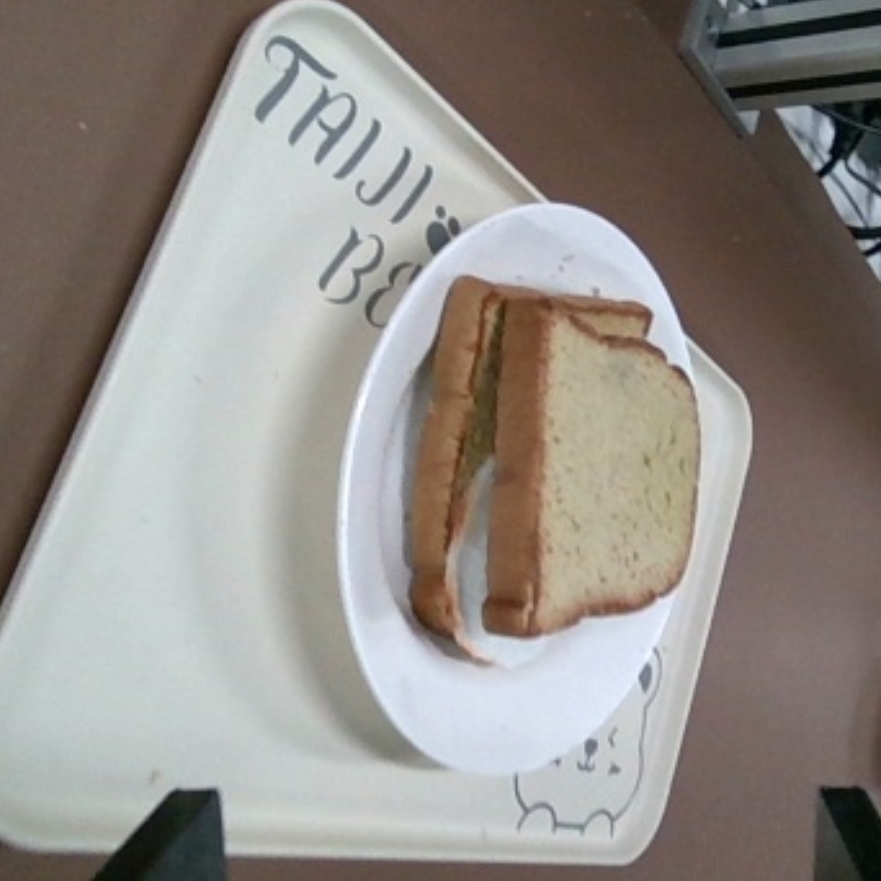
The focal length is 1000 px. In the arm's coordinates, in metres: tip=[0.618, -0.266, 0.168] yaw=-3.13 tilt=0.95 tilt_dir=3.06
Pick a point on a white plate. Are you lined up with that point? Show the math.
White plate: at (483, 717)
Going straight down, the gripper lands at: (10, 609)
Gap right in the picture: about 0.167 m
Gap up in the picture: about -0.093 m
Picture right, in the arm's axes = (cos(yaw), sin(yaw)) = (cos(-3.13), sin(-3.13)) = (-1.000, -0.012)
Picture up, in the arm's axes = (-sin(yaw), cos(yaw)) = (0.012, -1.000)
Move = gap right * picture right + gap up * picture up = 0.167 * (-1.000, -0.012) + (-0.093) * (0.012, -1.000) = (-0.168, 0.091) m
Goal = tip + move = (0.618, -0.266) + (-0.168, 0.091) = (0.450, -0.175) m
Length of the move = sqrt((-0.168)^2 + 0.091^2) = 0.191 m
Lined up (within 0.02 m)? 0.191 >= 0.02, so no
